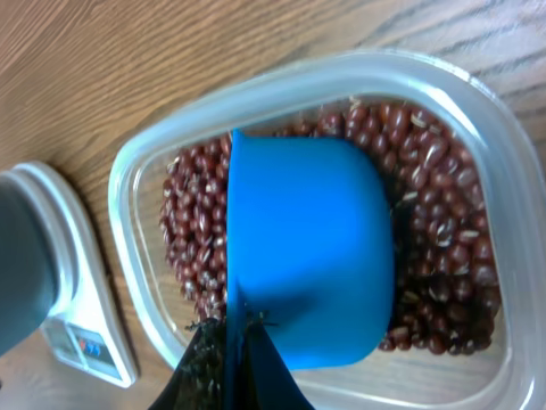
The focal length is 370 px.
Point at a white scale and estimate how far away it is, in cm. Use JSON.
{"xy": [81, 329], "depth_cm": 35.3}
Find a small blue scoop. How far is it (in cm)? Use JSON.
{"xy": [308, 223], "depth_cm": 10.9}
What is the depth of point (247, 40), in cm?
19.0
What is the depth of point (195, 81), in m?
0.218
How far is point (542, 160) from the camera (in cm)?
13.0
